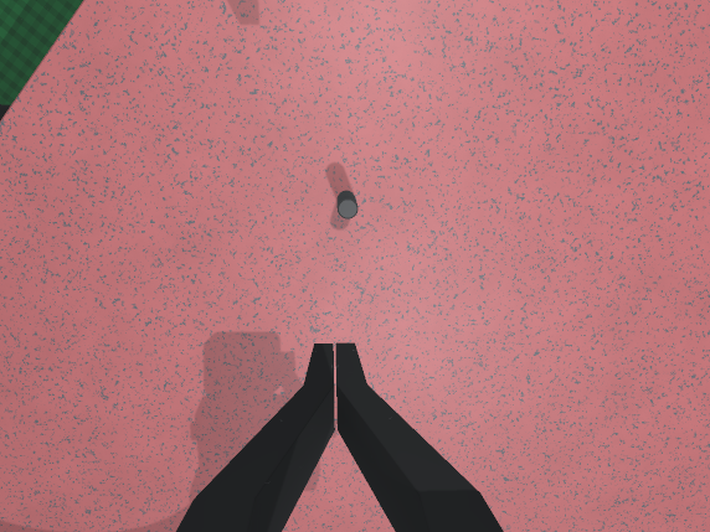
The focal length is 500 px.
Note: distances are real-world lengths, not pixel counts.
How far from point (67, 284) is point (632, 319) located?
0.528 metres

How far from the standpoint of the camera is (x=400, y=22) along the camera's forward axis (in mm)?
403

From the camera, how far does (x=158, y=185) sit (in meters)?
0.430

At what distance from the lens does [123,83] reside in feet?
1.333

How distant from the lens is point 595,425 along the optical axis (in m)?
0.513

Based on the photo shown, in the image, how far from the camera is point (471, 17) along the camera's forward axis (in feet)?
1.327

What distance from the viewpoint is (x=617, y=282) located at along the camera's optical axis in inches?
18.61

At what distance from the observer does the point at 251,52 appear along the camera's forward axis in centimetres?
40.4

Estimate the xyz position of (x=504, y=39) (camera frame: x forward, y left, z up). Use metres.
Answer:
(0.410, -0.123, 0.188)

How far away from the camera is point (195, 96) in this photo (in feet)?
1.350

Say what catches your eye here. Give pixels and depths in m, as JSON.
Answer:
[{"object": "cylinder", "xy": [346, 205], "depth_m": 0.390}]

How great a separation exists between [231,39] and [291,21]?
51 millimetres

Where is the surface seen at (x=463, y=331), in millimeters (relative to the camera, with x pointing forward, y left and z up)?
(480, -102, -62)

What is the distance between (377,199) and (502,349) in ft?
0.619

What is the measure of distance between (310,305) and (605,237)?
27.5 cm
